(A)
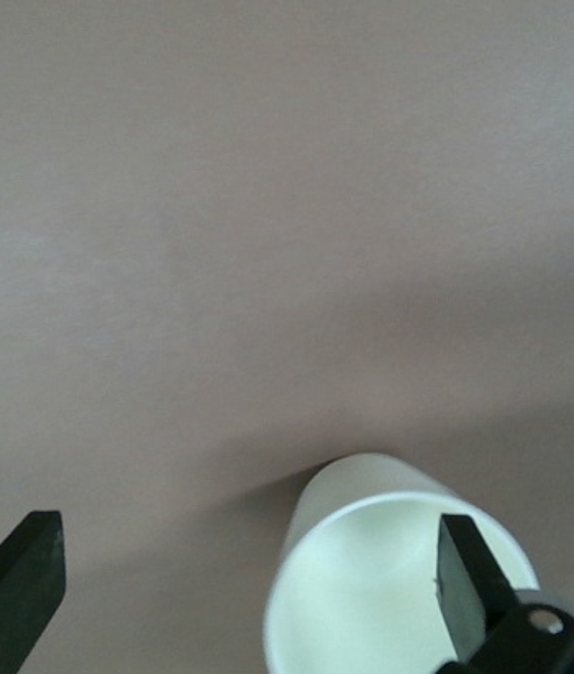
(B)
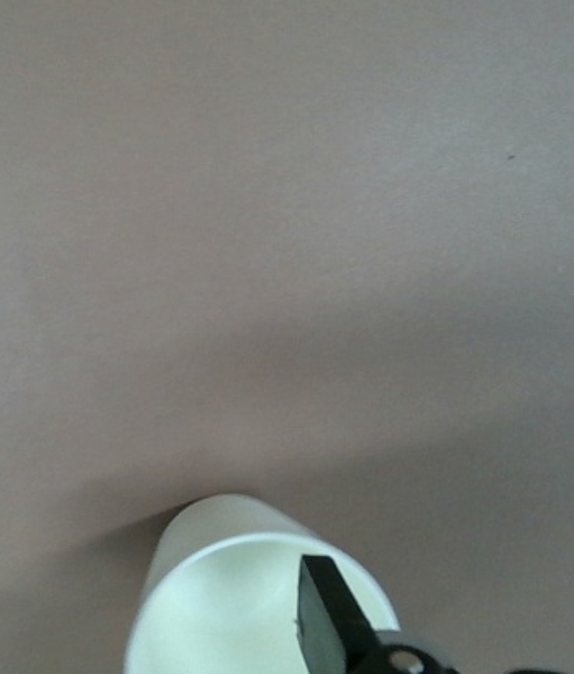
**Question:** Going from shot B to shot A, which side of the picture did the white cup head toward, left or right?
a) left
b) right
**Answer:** b)

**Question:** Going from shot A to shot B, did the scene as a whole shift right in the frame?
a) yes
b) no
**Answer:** b)

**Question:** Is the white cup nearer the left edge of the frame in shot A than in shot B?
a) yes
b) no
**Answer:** b)

